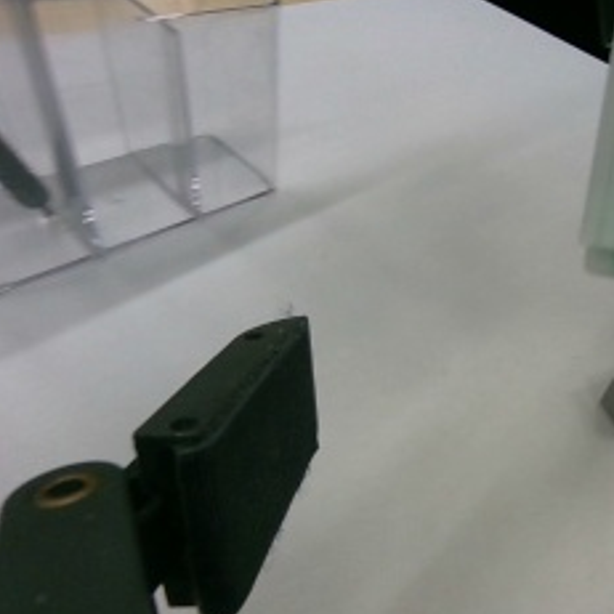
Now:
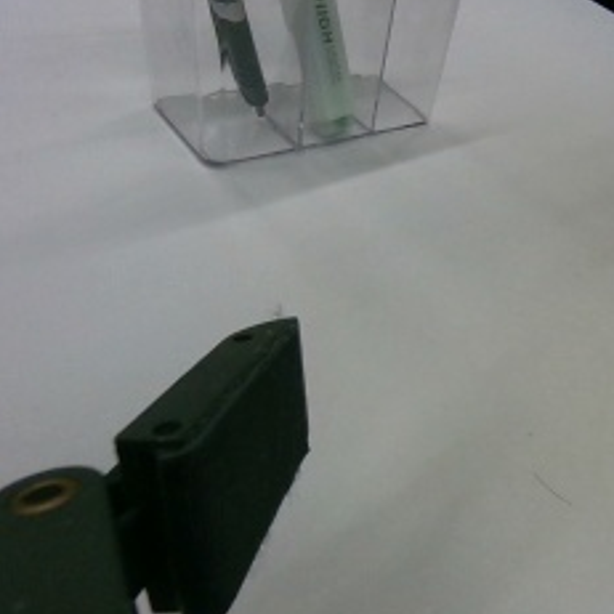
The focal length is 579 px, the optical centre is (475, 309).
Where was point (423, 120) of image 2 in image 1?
[270, 188]
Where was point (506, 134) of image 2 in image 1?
[375, 189]
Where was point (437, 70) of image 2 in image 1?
[273, 133]
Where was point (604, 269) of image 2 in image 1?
[481, 357]
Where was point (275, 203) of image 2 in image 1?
[61, 335]
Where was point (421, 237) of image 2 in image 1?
hidden
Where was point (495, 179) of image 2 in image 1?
[356, 253]
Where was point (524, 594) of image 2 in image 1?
out of view
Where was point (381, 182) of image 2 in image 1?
[209, 281]
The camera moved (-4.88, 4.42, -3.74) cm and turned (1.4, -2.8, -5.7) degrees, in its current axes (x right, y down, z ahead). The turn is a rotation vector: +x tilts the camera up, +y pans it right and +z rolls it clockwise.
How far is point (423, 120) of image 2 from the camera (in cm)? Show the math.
Match in image 1: (270, 188)
Lens distortion: small
Without the rotation = (270, 188) rotated by (-1.4, 2.8, 5.7) degrees = (314, 186)
Disparity in x = 314 - 423 = -109 px
Pixels from centre = 314 - 475 = -161 px
Depth = (focal length * move right - pixels from centre * move ahead) / disparity = (579 * (-4.88) - (-161) * (-3.74)) / (-109) = (-2825.52 - 602.14) / (-109) = -3427.66 / (-109) = 31.4 cm
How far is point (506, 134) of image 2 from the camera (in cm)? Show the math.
Match in image 1: (375, 189)
Lens distortion: small
Without the rotation = (375, 189) rotated by (-1.4, 2.8, 5.7) degrees = (416, 197)
Disparity in x = 416 - 506 = -90 px
Pixels from centre = 416 - 475 = -59 px
Depth = (focal length * move right - pixels from centre * move ahead) / disparity = (579 * (-4.88) - (-59) * (-3.74)) / (-90) = (-2825.52 - 220.66) / (-90) = -3046.18 / (-90) = 33.8 cm
